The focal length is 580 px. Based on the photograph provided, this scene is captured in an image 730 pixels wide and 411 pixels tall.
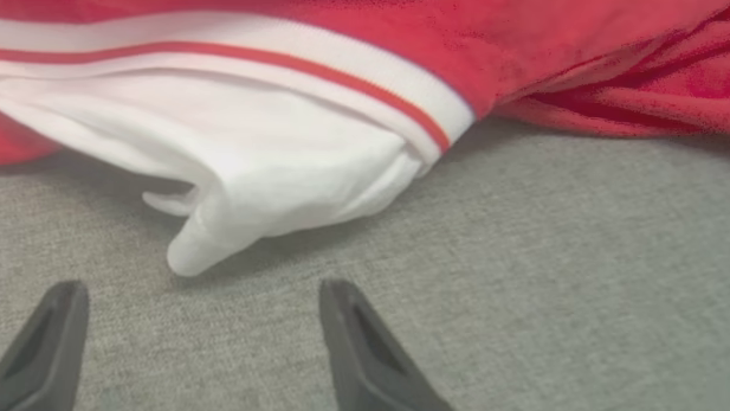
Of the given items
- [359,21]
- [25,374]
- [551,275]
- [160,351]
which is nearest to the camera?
[25,374]

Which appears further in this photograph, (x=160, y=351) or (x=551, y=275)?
(x=551, y=275)

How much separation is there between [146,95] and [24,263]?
52mm

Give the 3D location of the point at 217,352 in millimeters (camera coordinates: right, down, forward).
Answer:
(-33, 33, 128)

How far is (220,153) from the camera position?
0.395 feet

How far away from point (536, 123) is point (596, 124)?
1.9 cm

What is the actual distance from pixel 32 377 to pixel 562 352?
125mm

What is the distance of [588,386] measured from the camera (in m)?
0.15

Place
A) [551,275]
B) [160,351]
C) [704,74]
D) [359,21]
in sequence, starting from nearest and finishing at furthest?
[160,351] → [359,21] → [551,275] → [704,74]

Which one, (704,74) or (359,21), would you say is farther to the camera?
(704,74)

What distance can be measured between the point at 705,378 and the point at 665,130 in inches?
3.53

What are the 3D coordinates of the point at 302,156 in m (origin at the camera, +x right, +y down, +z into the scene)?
(-0.014, -0.011, 0.130)

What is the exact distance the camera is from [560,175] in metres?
0.20

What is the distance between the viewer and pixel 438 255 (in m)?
0.16

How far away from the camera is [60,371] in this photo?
0.242 feet

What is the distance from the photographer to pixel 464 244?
0.17 meters

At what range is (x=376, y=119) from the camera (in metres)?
0.14

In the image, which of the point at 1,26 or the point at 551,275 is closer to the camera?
the point at 1,26

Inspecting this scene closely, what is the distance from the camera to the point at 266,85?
5.50 inches

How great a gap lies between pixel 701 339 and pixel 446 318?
0.07m

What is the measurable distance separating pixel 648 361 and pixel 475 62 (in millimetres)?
84

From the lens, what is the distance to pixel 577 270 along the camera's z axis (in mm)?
172

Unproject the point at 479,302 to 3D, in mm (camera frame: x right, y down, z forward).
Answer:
(28, 25, 157)
